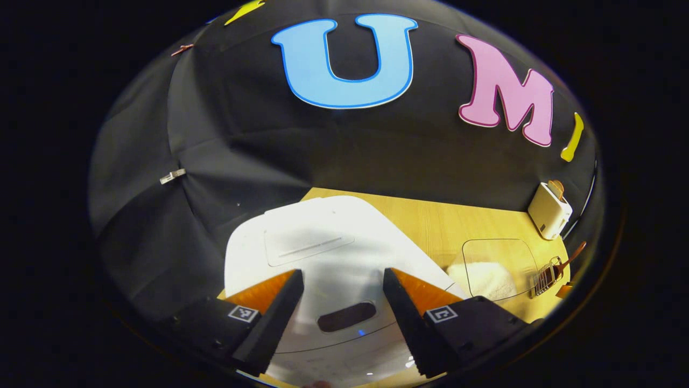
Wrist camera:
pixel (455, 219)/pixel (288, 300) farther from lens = Pixel (455, 219)
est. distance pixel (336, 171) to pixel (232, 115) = 17 in
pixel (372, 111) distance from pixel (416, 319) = 17 in
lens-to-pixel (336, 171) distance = 22 in
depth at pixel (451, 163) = 16 in
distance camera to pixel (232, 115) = 16 in
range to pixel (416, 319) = 3 in
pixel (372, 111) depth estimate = 14 in
